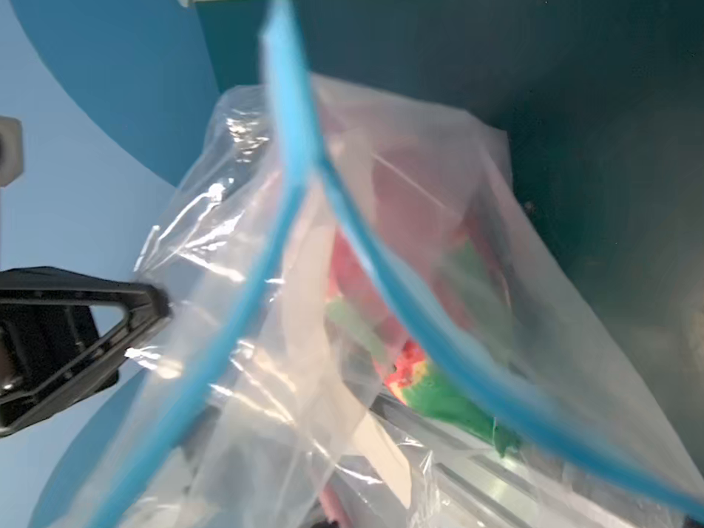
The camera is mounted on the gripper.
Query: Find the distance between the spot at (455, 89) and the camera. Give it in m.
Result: 0.236 meters
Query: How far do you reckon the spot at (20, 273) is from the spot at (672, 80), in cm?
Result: 26.9 centimeters
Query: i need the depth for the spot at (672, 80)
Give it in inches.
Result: 5.2 inches
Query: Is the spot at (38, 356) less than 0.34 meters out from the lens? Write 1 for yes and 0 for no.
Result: 1
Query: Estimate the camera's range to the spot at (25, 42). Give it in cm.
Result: 75.6 centimeters
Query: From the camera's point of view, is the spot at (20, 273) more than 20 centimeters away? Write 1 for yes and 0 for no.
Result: 1
